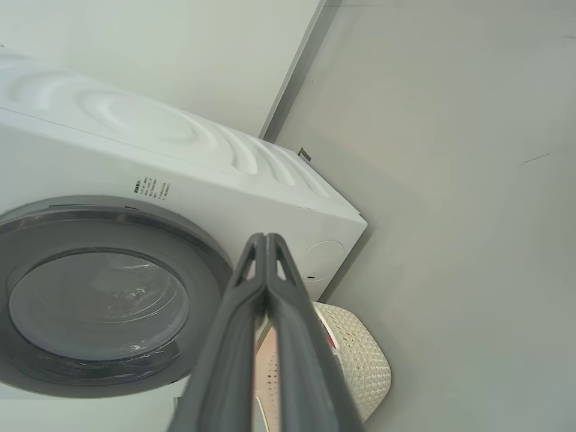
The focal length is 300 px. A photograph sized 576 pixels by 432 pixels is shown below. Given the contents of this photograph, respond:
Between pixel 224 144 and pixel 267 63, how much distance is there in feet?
1.450

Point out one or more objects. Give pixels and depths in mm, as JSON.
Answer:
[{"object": "washing machine", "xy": [51, 162], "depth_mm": 351}]

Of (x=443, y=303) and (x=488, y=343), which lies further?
(x=443, y=303)

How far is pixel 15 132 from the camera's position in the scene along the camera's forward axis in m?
0.318

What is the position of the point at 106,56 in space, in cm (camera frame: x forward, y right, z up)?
(80.1, -51.0, 45.3)

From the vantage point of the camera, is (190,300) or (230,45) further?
(230,45)

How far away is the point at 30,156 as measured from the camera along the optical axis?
336 millimetres

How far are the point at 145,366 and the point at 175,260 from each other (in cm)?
30.5

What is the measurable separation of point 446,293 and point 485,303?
2.44 inches

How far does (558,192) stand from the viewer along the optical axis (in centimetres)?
41.8

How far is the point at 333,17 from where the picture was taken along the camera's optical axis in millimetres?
944

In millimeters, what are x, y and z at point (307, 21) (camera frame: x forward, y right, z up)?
(924, 55, 579)

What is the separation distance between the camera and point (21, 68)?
1.618ft

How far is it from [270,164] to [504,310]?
0.507m

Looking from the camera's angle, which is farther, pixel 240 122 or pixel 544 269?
pixel 240 122

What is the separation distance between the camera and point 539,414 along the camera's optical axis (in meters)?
0.341

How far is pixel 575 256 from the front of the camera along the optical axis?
14.80 inches

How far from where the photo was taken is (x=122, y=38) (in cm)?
79.4
